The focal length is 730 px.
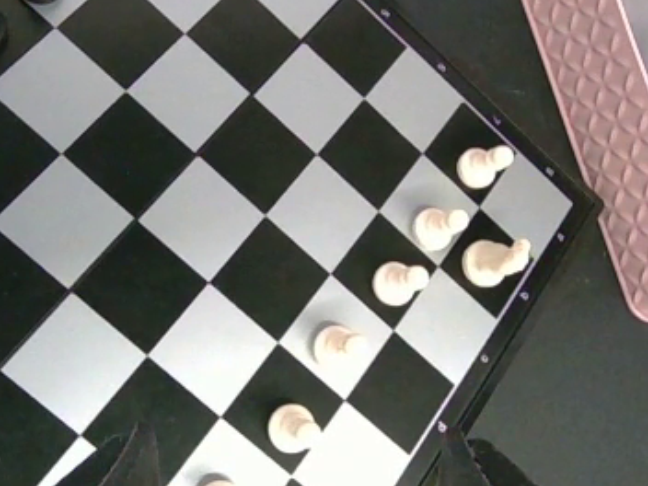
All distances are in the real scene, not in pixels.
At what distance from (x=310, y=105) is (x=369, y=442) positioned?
12.4 centimetres

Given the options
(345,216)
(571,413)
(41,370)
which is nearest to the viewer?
(41,370)

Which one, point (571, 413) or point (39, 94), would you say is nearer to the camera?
point (39, 94)

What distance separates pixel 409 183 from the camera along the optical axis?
0.914 ft

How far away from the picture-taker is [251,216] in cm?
25.3

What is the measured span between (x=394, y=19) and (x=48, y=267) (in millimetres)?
165

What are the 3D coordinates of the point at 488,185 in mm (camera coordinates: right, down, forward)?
(66, -23, 292)

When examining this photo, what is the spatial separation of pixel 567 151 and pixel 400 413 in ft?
0.489

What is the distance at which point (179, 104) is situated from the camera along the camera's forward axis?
0.251 metres

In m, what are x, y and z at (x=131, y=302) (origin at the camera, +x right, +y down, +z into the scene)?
(-0.063, 0.019, 0.233)

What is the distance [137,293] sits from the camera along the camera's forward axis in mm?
234

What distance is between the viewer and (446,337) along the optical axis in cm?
27.3

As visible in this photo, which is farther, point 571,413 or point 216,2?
point 571,413

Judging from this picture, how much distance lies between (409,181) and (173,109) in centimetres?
9.3

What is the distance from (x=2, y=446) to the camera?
21.3cm

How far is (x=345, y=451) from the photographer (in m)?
0.251

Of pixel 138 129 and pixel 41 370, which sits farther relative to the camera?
pixel 138 129

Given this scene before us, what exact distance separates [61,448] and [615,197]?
243 mm

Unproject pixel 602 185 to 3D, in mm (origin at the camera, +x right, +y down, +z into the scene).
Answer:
(122, -26, 321)

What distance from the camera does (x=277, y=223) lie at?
0.256 metres

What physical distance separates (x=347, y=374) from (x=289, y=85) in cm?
10.8

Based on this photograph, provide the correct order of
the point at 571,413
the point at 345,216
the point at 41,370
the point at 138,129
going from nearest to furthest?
the point at 41,370 < the point at 138,129 < the point at 345,216 < the point at 571,413

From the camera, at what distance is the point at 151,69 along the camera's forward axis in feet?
0.818
